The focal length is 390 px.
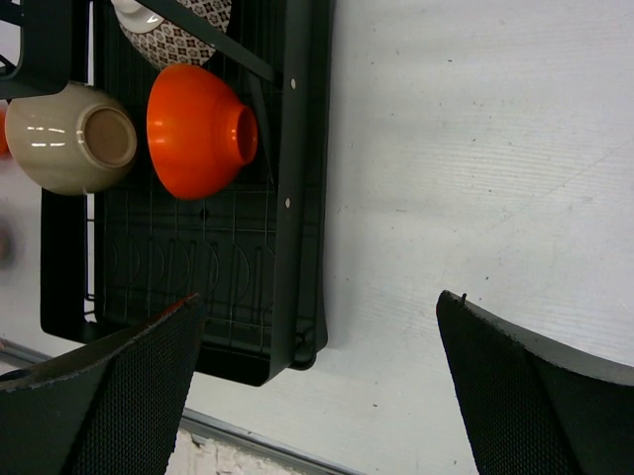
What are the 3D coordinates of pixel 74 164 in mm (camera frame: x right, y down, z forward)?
(-221, -70, 341)

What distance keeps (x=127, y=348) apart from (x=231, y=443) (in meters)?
0.42

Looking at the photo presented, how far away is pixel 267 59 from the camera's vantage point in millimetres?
364

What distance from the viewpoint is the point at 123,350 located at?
89 mm

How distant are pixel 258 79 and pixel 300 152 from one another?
71 mm

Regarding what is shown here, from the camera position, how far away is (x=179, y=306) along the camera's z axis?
0.411ft

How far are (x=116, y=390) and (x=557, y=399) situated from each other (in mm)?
91

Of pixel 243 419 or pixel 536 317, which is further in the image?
pixel 243 419

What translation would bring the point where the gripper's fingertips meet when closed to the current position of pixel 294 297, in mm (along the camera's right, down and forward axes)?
(-25, 29, 190)

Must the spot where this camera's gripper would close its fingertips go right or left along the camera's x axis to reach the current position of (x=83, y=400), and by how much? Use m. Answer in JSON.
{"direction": "left", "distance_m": 0.044}

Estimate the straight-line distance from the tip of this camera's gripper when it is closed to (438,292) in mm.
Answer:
228

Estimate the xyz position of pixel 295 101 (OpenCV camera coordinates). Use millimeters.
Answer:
(-23, -111, 302)

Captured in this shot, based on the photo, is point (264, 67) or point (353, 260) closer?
point (264, 67)

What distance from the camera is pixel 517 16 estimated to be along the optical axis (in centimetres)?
31.0

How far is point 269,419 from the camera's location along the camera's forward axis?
1.423ft

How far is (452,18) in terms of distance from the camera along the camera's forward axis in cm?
32.9

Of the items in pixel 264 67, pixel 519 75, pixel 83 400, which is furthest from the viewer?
pixel 519 75

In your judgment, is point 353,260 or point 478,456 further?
point 353,260

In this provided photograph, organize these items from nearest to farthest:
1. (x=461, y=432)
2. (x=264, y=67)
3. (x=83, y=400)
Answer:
(x=83, y=400) < (x=264, y=67) < (x=461, y=432)

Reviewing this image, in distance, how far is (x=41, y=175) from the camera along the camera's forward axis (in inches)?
13.64

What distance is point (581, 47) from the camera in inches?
11.62

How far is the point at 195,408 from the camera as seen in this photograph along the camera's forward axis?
1.553ft

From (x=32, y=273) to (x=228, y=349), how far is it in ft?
1.29

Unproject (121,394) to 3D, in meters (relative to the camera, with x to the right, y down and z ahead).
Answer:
(-0.045, 0.034, 0.086)

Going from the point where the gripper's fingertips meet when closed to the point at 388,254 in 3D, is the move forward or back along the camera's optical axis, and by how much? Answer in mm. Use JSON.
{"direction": "forward", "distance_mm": 217}

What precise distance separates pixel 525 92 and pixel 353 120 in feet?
0.48

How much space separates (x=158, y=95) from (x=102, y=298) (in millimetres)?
289
